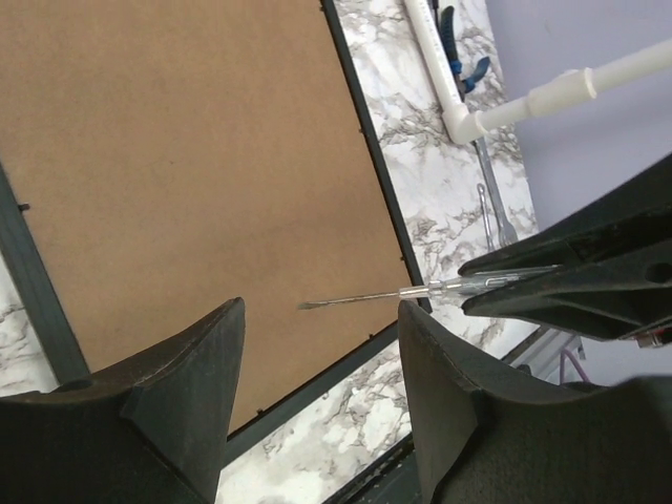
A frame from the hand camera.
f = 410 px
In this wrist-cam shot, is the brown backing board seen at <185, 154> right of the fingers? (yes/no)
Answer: no
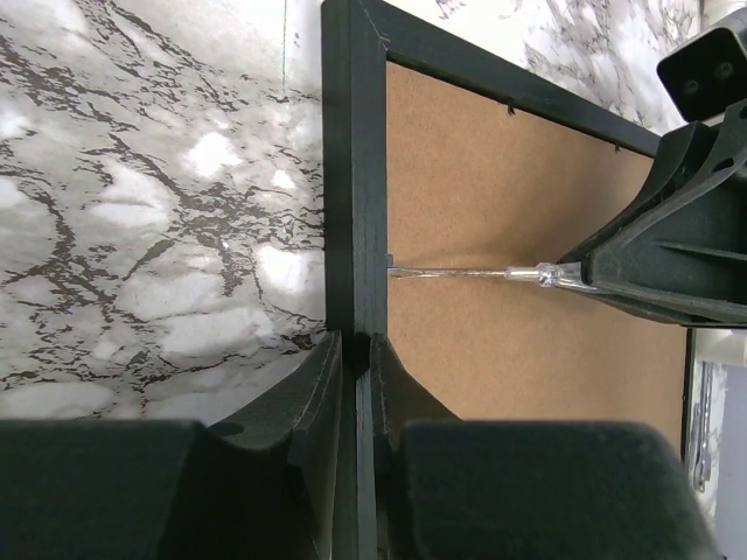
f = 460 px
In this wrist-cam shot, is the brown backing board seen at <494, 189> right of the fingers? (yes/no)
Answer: yes
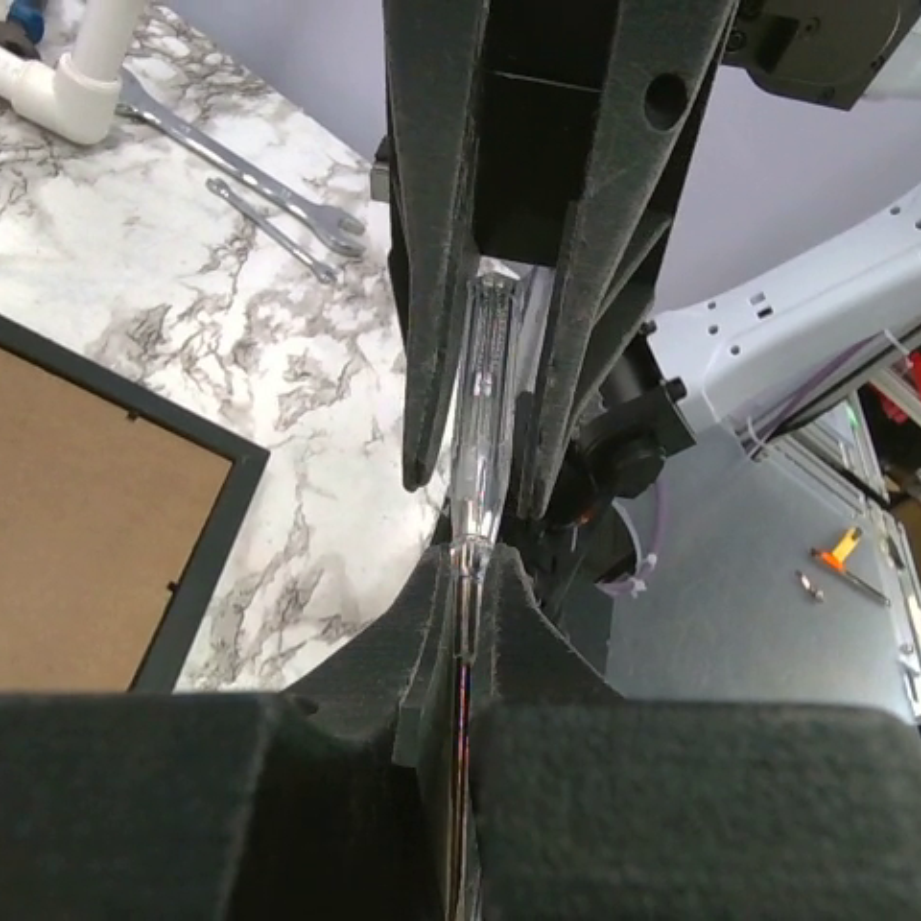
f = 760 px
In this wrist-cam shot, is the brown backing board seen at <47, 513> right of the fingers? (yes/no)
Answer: no
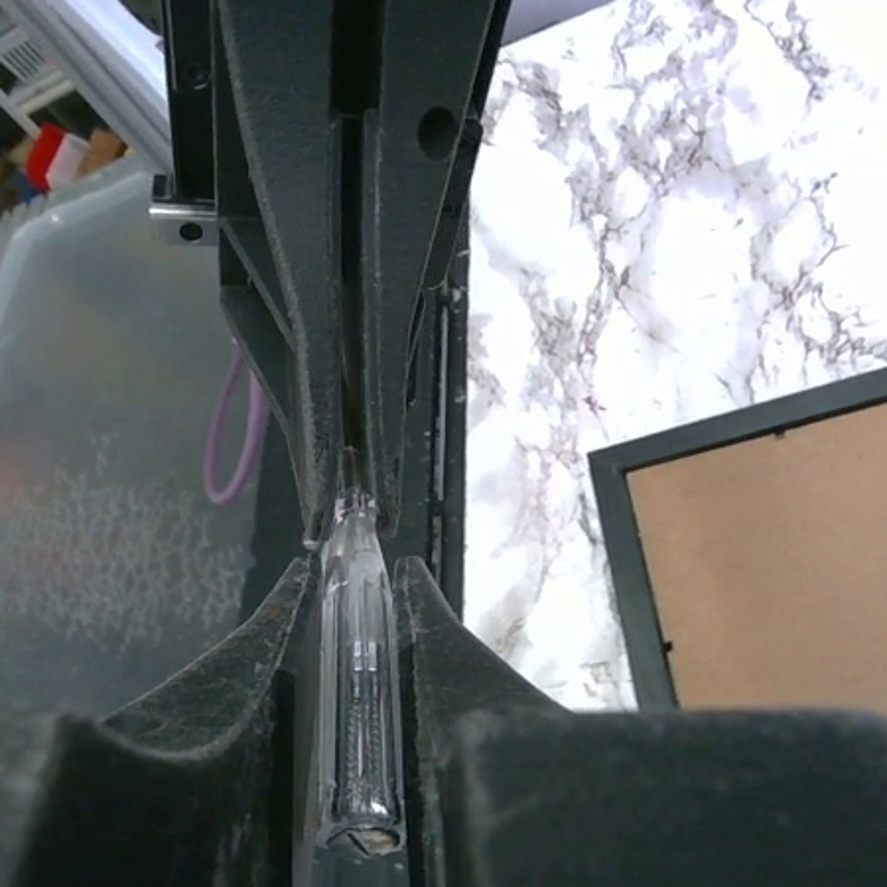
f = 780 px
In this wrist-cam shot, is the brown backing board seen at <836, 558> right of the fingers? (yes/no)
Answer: yes
